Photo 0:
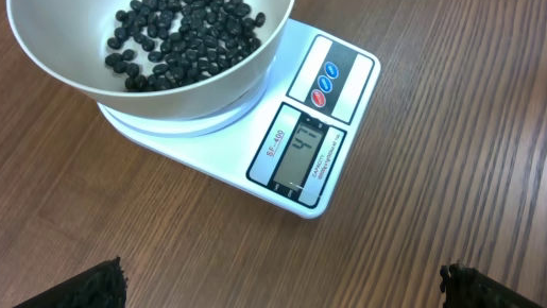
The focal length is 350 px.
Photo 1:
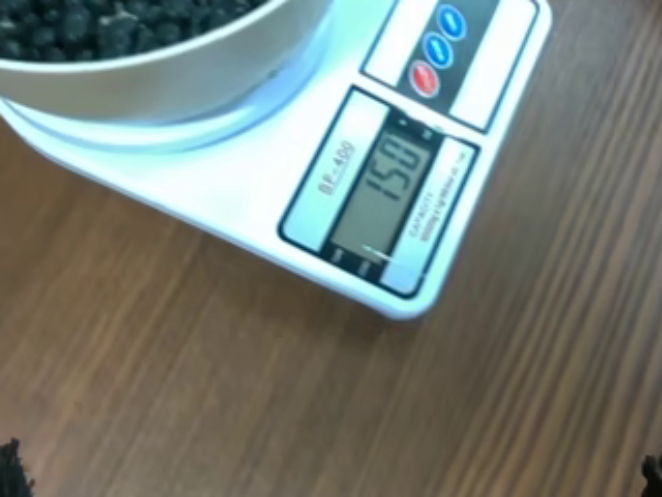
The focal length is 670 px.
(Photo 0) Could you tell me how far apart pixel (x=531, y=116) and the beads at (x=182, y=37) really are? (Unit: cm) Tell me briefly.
Straight line: 30.0 centimeters.
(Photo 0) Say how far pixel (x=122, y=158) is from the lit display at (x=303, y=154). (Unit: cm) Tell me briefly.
approx 14.3 centimeters
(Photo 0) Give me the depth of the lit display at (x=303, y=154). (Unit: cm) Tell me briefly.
The lit display at (x=303, y=154) sits about 25.7 centimeters away.
